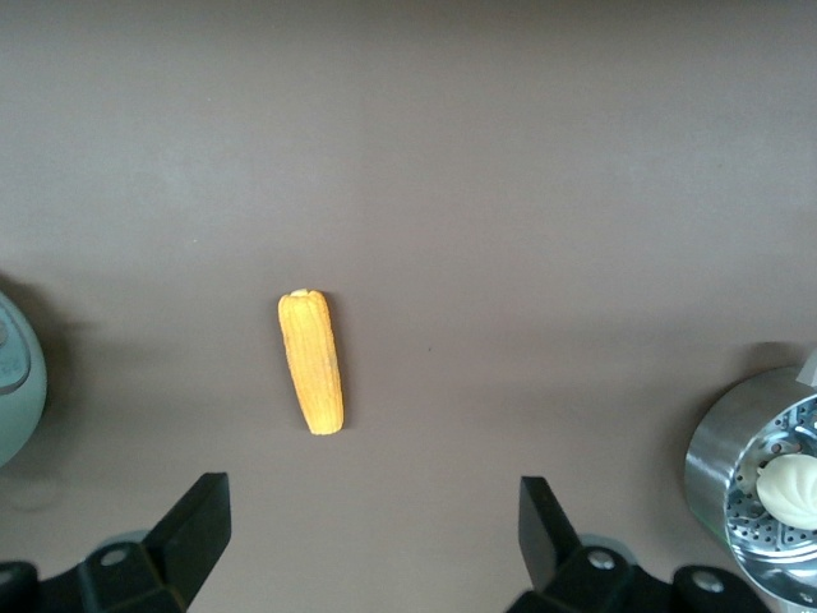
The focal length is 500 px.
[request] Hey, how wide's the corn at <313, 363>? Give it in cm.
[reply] 5.0 cm
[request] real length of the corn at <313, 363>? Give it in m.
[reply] 0.154 m
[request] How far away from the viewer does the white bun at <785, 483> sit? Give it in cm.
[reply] 52.5 cm
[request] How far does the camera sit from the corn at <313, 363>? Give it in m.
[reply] 0.499 m
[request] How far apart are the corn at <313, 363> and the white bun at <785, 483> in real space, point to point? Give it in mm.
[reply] 518 mm
